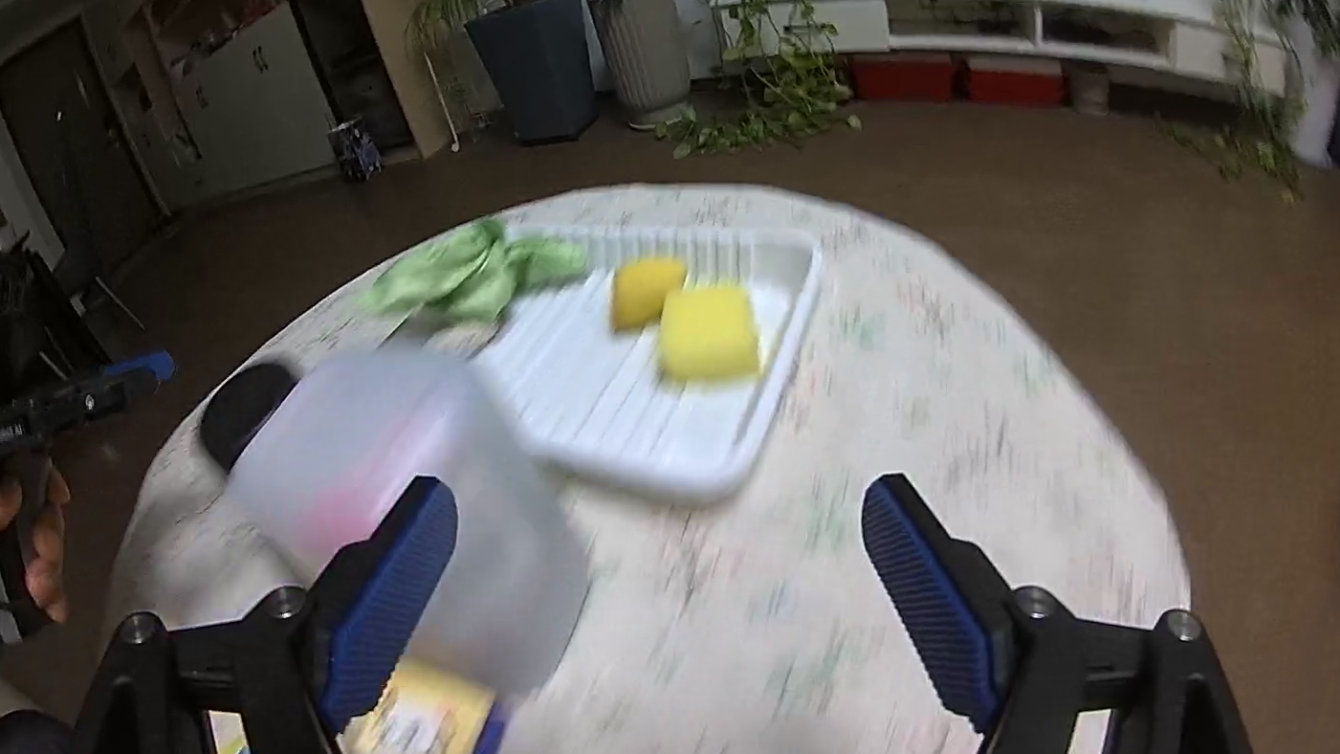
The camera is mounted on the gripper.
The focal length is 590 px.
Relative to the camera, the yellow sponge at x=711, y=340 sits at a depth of 32.9 centimetres.
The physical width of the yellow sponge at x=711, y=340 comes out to 5.6 centimetres.
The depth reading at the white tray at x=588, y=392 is 35.4 centimetres.
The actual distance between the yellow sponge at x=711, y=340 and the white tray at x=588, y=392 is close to 8.3 centimetres.
